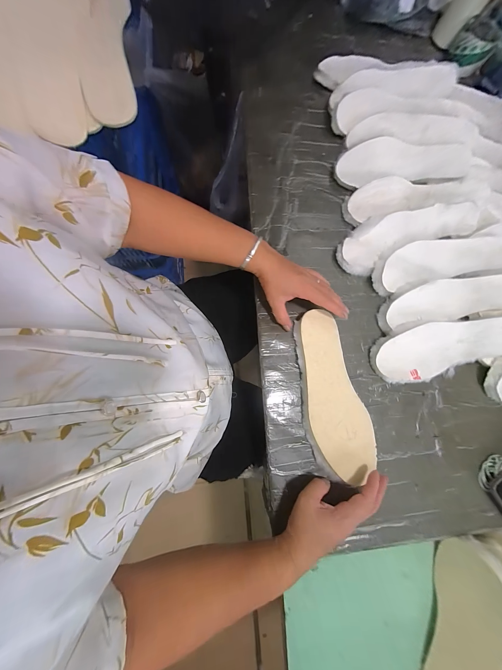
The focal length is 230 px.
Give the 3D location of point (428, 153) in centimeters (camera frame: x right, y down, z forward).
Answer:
(35.0, -35.8, 46.0)

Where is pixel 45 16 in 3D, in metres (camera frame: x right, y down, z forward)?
(-0.276, -0.427, 0.313)

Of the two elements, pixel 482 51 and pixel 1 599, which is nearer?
pixel 1 599

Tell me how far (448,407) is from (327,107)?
0.627 m

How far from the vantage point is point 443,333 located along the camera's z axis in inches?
15.90

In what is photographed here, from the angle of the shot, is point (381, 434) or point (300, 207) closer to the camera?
point (381, 434)

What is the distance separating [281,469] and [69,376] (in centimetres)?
30.9

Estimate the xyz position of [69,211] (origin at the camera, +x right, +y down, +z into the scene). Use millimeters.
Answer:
(-169, -115, 217)

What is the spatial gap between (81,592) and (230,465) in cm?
43.4

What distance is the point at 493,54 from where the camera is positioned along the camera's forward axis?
0.517 m

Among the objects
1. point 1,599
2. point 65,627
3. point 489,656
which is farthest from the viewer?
point 489,656

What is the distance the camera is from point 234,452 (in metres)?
0.593

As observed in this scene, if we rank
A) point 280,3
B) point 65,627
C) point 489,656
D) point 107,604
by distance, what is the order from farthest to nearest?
1. point 280,3
2. point 489,656
3. point 107,604
4. point 65,627

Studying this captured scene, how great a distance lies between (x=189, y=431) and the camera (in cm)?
25.6

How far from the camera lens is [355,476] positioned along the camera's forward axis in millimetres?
346

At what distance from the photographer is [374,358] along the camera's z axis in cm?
39.8

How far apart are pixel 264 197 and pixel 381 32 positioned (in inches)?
21.40

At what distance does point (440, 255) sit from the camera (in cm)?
43.4

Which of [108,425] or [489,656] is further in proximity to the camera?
[489,656]

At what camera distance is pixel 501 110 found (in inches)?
21.05

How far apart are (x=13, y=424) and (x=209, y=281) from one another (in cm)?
38.1

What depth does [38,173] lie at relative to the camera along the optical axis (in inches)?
7.60

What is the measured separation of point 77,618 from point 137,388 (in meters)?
0.161
